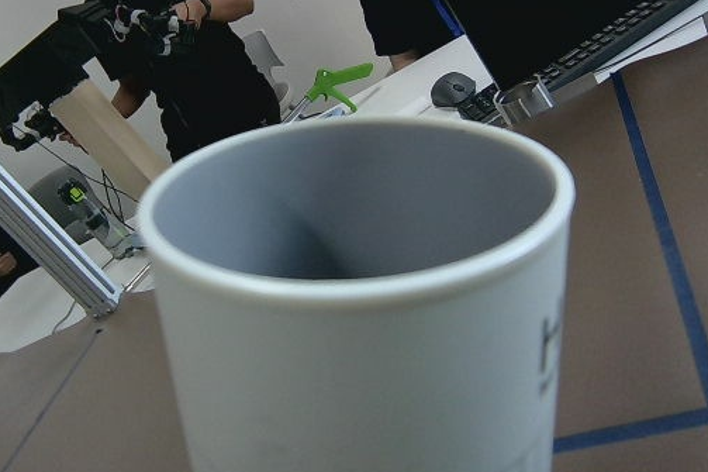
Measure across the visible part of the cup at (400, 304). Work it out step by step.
True size ≈ 6.4 cm
Opposite edges: (158, 304), (562, 304)
Size in pixels = 562 - 158 = 404 px
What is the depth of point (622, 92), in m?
0.634
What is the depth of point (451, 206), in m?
0.137
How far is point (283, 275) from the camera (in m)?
0.147
